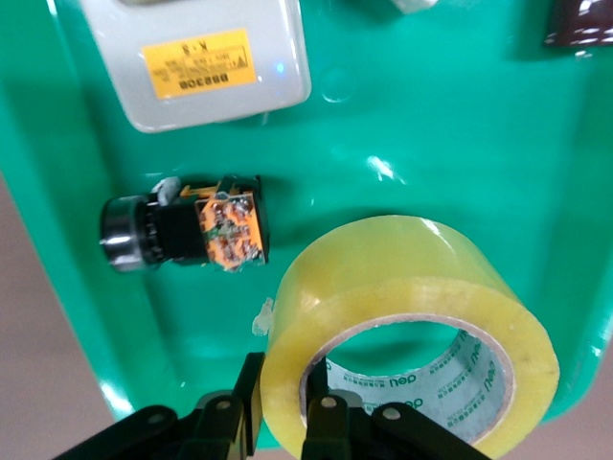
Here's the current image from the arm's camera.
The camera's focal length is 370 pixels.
To widen the gap between the tape @ (390, 268) and the yellow label @ (207, 62) by moving only the yellow label @ (207, 62), should it be shoved left or right in the image?
left
If you reflected this image in a mirror held along its side edge, would the reflection show the yellow label @ (207, 62) to the left or right of the tape @ (390, 268)?
right
If detections are sorted by top-left-origin y in descending order, which comes first, the yellow label @ (207, 62) or the tape @ (390, 268)?
the tape
